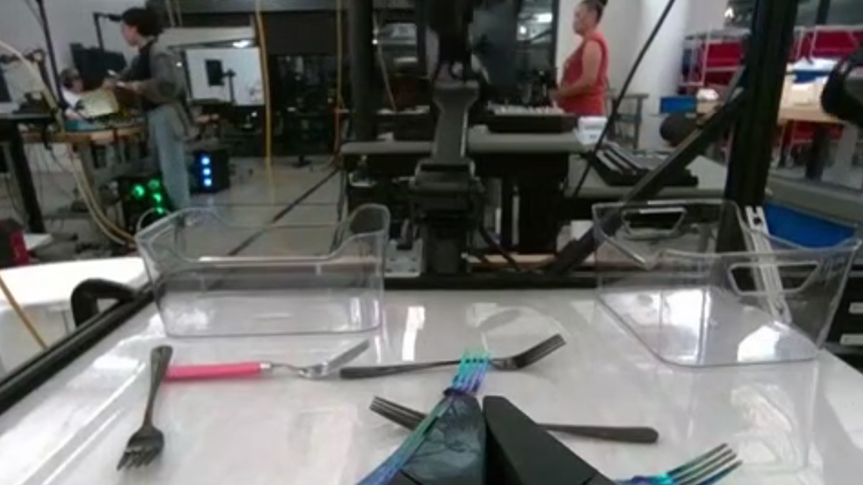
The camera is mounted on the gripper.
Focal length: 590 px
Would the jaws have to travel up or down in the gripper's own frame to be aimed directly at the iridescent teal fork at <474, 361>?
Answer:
down
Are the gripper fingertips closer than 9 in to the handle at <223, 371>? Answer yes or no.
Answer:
no
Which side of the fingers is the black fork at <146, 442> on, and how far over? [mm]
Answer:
left by 202 mm
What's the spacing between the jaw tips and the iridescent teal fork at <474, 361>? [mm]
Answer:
424 mm
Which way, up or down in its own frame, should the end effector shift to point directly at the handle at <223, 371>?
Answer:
down
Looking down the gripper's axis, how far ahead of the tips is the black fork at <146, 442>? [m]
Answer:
0.262 m
